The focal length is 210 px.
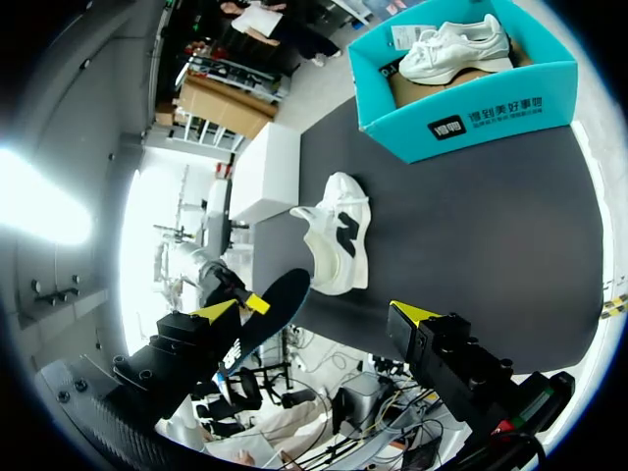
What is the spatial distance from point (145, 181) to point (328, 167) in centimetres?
494.0

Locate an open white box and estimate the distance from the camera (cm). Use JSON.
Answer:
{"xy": [263, 170], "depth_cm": 63.3}

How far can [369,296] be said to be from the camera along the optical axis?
0.43 metres

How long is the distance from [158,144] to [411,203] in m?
5.56

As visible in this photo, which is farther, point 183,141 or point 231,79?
point 183,141

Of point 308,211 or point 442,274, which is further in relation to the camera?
point 308,211

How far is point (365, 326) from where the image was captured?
0.43 meters

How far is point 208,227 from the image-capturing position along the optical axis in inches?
87.57

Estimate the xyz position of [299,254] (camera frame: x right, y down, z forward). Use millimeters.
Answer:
(-51, 74, 665)

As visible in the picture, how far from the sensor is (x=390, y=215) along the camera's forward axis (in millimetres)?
418

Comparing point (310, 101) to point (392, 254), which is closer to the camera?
point (392, 254)

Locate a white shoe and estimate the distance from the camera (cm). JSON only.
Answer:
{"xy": [336, 238], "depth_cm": 42.1}

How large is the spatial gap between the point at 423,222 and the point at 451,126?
0.19 m

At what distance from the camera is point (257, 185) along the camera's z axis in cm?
65.5

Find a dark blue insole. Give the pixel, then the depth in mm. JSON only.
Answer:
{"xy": [262, 319], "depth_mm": 344}

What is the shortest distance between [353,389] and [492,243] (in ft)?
3.53

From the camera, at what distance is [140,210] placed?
3322 millimetres

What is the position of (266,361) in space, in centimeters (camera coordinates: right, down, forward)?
(-50.2, 133.0, 178.5)

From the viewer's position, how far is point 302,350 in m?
1.78

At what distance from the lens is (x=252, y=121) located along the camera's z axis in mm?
3151

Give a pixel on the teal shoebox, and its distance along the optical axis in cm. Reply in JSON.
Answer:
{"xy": [461, 112], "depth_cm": 20.5}
